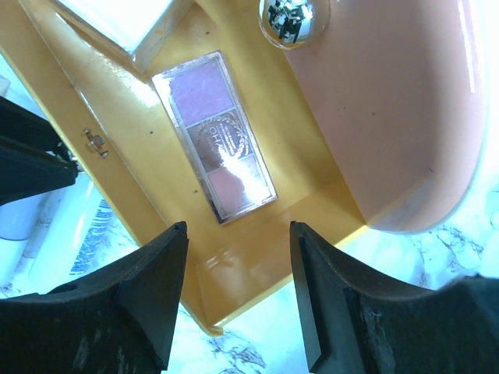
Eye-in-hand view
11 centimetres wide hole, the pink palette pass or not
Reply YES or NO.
YES
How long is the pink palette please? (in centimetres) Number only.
10.5
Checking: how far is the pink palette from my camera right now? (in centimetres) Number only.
19.3
